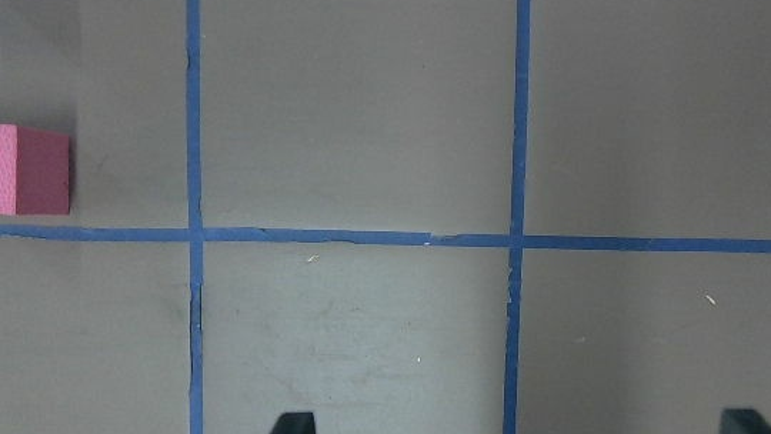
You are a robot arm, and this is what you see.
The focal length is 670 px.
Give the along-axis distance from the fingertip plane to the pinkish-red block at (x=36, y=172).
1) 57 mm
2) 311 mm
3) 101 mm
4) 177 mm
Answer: 2)
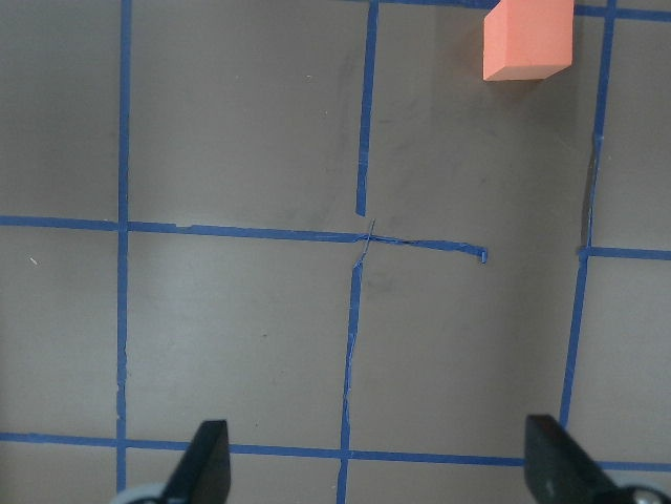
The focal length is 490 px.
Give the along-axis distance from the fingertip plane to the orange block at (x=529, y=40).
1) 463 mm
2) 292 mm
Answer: 2)
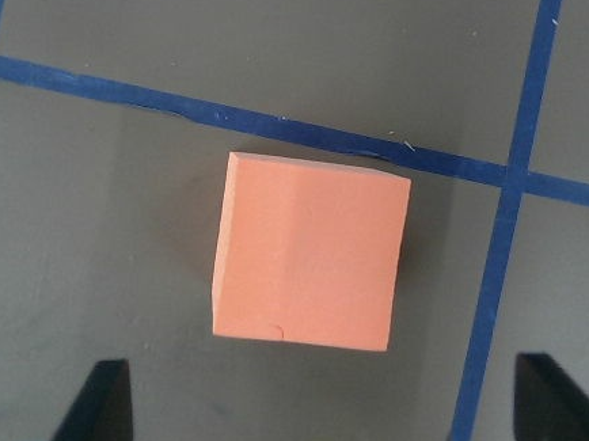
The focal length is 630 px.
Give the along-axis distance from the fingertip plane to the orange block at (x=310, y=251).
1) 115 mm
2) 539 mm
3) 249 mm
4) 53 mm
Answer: 4)
